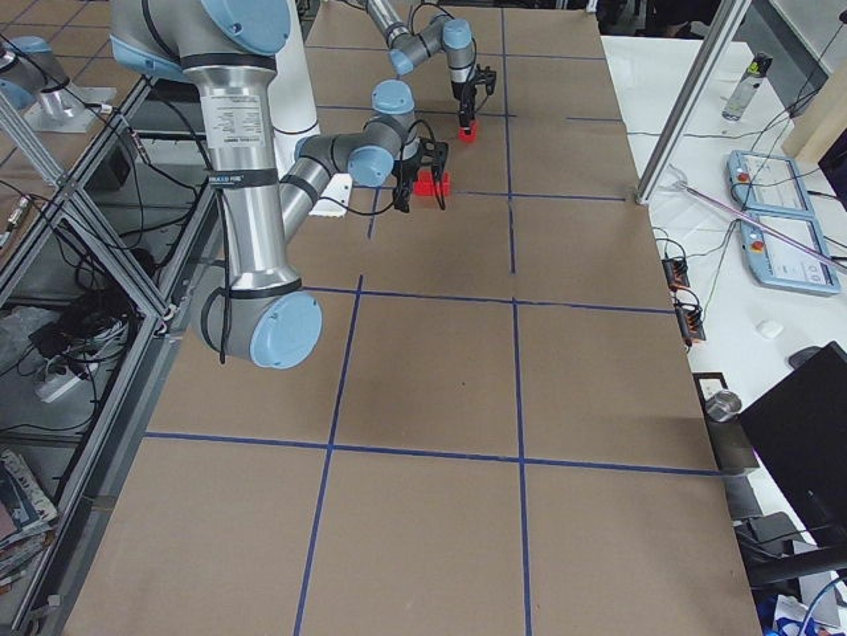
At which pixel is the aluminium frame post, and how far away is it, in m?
(724, 29), 1.030 m
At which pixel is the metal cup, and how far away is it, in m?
(720, 404), 1.086 m
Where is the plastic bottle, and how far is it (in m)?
(757, 70), 1.723 m
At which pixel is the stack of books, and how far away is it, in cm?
(28, 517), 153.2 cm
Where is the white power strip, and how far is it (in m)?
(58, 386), 1.882 m
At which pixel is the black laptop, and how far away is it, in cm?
(797, 425), 85.7 cm
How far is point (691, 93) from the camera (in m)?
1.154
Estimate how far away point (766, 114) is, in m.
1.867
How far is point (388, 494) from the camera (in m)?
0.967
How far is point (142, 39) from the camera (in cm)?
63.0
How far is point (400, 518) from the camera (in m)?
0.943
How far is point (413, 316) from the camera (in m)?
1.216
